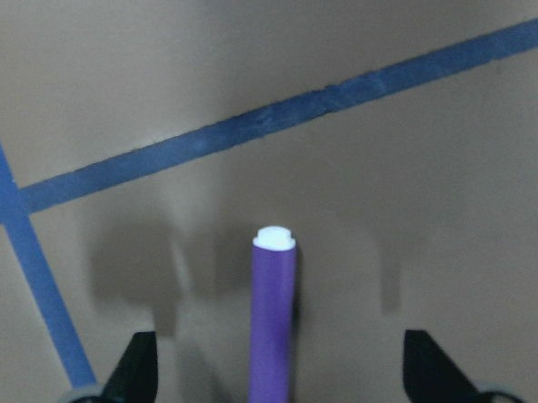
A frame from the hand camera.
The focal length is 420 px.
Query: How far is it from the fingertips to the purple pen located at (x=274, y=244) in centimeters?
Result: 3.9
